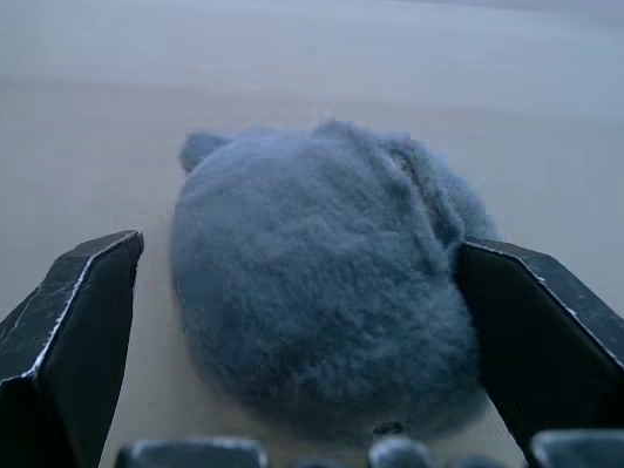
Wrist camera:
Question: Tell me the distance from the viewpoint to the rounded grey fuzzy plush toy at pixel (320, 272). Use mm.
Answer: The depth is 80 millimetres.

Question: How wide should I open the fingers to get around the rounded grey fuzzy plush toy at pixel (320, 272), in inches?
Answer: Roughly 2.3 inches.

